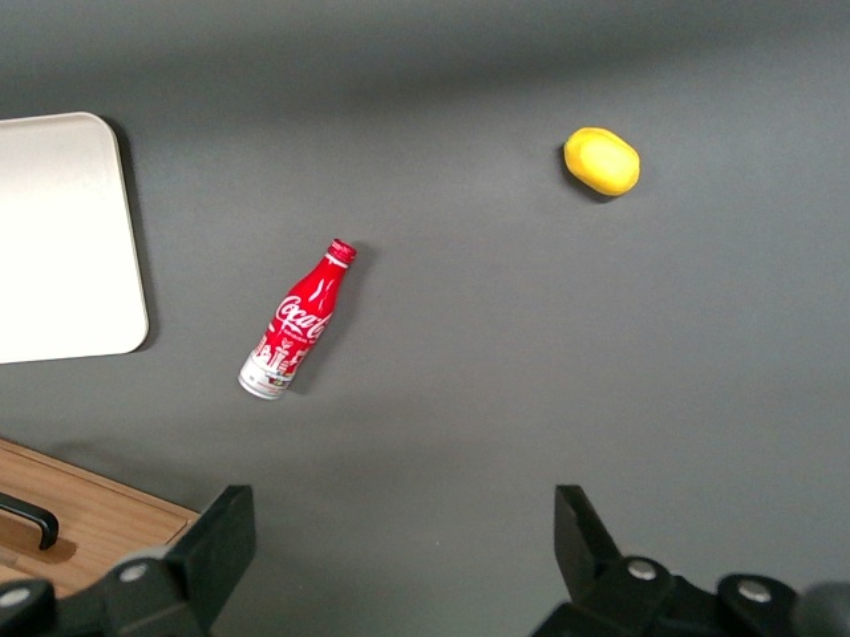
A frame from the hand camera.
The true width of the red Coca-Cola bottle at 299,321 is 0.05 meters.
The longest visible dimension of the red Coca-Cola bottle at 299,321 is 0.19 meters.
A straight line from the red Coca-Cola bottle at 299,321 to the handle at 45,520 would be 0.31 meters long.
